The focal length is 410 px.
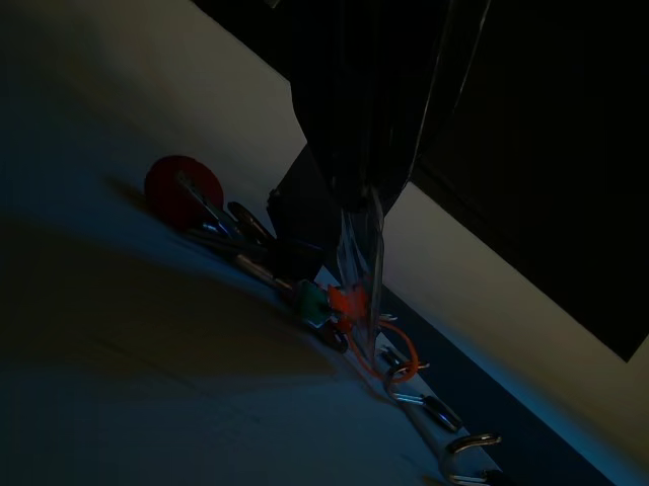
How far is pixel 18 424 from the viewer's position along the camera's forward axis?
0.089 m

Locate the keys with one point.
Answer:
(254, 249)

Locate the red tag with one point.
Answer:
[183,187]
